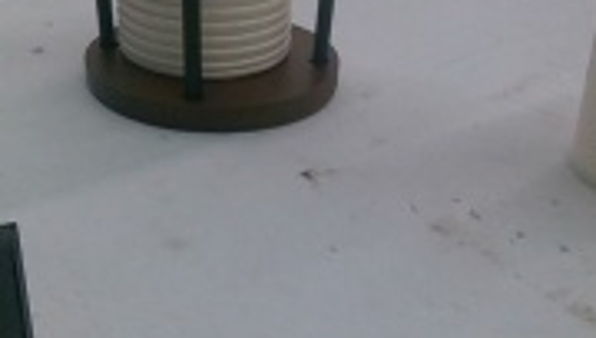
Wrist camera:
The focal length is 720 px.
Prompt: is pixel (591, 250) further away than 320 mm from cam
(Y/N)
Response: N

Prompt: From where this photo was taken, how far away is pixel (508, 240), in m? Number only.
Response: 0.229

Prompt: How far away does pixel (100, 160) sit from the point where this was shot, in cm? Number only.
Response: 25.3

